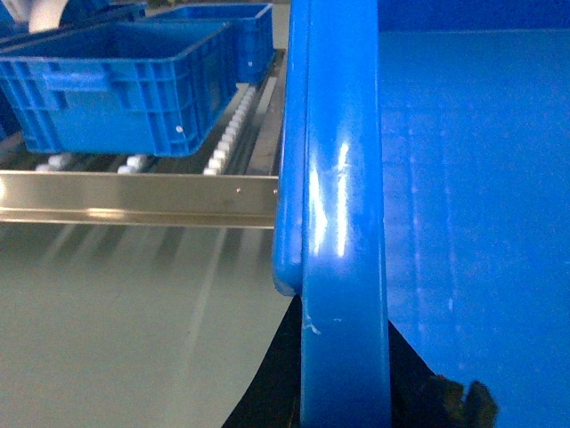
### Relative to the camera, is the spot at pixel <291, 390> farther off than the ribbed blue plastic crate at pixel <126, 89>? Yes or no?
no

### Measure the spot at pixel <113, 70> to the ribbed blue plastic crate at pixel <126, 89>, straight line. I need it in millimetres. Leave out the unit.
34

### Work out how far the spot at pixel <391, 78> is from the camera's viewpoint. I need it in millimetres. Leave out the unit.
252

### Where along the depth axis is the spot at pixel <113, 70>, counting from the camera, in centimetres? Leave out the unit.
56.5

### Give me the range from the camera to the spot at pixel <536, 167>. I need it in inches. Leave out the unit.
9.2

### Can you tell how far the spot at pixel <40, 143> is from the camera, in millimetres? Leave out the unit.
637

